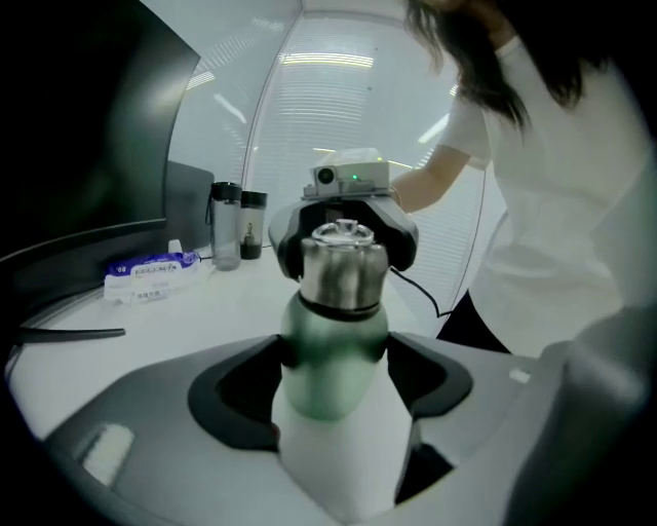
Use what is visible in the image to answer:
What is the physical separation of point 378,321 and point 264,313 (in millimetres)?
178

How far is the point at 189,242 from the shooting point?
0.352m

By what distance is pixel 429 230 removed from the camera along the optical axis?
619 mm

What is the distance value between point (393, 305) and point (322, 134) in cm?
70.2

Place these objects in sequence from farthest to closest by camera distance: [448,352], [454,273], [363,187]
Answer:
[454,273], [363,187], [448,352]

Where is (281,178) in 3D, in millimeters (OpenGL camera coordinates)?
(-210, 359, -612)

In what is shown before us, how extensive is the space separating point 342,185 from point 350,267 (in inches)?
4.69

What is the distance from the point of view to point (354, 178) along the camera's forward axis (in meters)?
0.158

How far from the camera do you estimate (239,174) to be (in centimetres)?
56.6

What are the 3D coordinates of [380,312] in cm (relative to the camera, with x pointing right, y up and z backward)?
(3.2, -3.4, -9.3)

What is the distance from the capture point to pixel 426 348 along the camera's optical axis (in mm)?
73

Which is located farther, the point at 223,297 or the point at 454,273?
the point at 454,273

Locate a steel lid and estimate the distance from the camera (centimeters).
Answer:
(345, 270), 7.4 centimeters

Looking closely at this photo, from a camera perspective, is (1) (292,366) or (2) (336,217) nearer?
(1) (292,366)

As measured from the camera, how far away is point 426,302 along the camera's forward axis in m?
0.696

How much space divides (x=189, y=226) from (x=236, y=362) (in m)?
0.470

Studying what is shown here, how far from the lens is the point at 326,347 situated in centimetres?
8.0

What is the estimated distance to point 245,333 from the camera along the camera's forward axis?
166 mm
